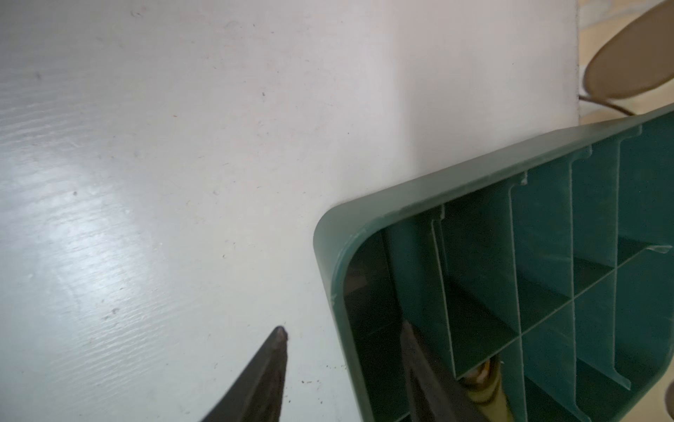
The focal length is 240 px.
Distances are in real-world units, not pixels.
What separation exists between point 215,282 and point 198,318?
2.5cm

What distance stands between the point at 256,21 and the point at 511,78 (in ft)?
0.751

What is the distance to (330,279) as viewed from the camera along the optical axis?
0.094 metres

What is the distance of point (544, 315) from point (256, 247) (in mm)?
214

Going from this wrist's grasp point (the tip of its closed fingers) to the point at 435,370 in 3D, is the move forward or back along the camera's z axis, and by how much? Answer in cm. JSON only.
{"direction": "back", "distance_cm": 2.0}

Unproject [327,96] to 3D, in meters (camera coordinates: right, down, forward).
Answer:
(-0.012, -0.072, 0.167)

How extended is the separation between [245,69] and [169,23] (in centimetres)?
4.2

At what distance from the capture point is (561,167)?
0.529 feet

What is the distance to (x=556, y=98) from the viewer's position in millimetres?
253

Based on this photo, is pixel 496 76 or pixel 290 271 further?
pixel 496 76

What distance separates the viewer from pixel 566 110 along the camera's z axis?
0.261 meters

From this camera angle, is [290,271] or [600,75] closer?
[290,271]

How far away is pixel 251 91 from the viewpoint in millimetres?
150

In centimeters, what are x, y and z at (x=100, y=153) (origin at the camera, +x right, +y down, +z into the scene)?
(-13.2, -2.6, 12.8)

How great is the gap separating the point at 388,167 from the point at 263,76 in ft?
0.353

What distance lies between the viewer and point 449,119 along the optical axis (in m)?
0.207

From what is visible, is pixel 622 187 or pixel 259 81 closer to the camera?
pixel 259 81

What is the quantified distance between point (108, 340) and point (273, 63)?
187 mm

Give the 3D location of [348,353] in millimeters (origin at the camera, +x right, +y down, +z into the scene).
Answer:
(1, 60, 102)

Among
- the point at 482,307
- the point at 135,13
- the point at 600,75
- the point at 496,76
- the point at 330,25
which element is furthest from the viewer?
the point at 600,75

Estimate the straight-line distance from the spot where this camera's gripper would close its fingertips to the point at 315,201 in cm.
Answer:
9.8

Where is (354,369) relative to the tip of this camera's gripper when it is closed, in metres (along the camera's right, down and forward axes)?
(0.005, 0.017, 0.010)

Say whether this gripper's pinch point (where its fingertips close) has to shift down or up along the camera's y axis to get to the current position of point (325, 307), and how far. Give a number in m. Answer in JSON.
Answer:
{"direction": "down", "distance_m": 0.025}

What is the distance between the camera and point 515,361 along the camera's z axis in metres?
0.167

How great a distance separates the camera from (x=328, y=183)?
0.175m

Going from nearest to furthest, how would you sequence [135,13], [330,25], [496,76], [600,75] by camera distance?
[135,13] < [330,25] < [496,76] < [600,75]

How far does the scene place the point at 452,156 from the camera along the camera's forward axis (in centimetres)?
21.3
